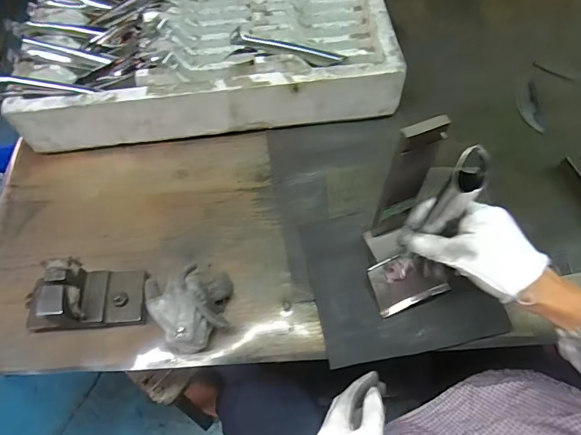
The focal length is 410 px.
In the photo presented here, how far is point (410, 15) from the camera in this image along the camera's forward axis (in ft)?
2.527

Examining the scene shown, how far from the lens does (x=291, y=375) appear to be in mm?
619

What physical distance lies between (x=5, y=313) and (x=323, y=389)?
431 mm

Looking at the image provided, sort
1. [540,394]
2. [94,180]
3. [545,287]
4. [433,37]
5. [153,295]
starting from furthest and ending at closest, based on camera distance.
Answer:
[433,37] → [94,180] → [540,394] → [153,295] → [545,287]

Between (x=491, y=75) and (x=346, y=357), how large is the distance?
0.523 meters

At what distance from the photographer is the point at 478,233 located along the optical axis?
364mm

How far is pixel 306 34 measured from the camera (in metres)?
0.638

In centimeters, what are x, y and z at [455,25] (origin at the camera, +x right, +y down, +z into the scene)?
(30.0, -35.0, 74.5)

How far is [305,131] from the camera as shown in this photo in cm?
62.2

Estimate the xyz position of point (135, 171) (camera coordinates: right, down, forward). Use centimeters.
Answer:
(-23.1, -6.9, 61.1)

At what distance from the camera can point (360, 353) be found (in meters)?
0.461

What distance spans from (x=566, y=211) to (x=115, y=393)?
3.992ft

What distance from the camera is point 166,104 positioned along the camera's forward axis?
1.831 feet

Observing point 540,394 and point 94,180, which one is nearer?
point 540,394

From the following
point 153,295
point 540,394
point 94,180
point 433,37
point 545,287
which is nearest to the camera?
point 545,287

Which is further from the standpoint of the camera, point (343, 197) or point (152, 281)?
point (343, 197)

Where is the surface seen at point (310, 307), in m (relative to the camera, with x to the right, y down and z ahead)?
(0.024, 0.107, 0.488)

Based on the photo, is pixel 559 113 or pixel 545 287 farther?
pixel 559 113

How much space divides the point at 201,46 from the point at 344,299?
1.486 feet

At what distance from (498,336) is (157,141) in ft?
1.746

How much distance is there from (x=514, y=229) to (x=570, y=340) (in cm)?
10.5

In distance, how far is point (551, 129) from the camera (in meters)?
0.610

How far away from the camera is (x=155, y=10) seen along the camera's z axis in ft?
2.093
